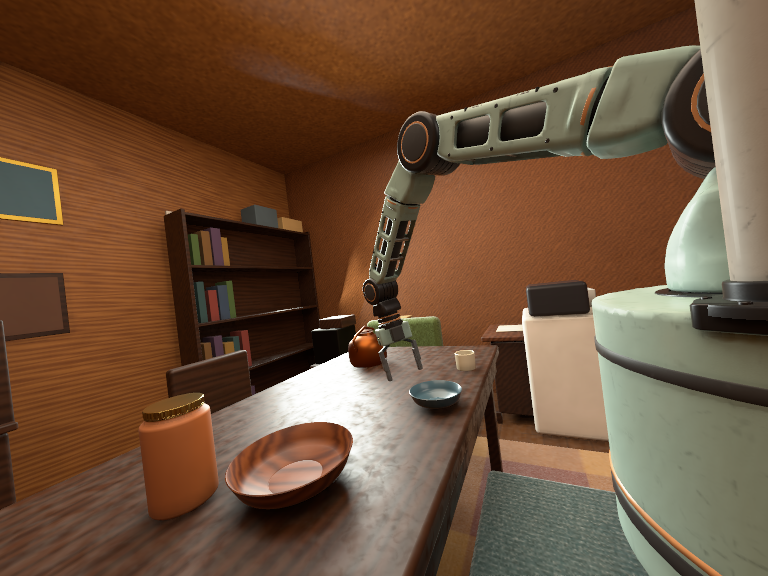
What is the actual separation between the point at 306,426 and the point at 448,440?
1.285ft

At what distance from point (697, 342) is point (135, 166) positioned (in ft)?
11.168

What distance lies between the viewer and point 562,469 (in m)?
1.610

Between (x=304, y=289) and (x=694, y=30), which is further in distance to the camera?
(x=304, y=289)

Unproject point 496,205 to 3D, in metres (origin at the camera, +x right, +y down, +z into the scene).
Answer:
(1.094, -0.802, 2.715)

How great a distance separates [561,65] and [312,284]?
3.364m

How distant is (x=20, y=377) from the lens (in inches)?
68.76

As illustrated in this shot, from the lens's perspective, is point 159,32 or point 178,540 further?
point 159,32

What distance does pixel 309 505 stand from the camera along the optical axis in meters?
0.565

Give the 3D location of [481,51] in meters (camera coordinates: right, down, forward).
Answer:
(0.773, -1.874, 2.212)

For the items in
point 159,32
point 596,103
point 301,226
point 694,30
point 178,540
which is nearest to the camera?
point 596,103

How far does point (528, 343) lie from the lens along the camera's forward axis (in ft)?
6.556

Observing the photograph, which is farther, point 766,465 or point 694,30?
point 694,30

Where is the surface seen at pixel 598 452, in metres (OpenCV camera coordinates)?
(1.319, 1.011, 1.716)

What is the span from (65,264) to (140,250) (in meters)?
0.462

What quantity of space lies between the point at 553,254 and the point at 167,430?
2.839 meters

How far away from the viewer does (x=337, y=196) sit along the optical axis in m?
3.553

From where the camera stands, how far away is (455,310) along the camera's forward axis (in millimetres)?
2949

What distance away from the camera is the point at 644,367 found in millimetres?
237

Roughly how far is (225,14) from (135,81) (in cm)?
99.3

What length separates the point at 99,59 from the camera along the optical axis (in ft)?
6.190

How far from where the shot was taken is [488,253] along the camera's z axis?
2.772 metres

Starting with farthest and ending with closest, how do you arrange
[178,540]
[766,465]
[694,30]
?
[694,30] > [178,540] > [766,465]
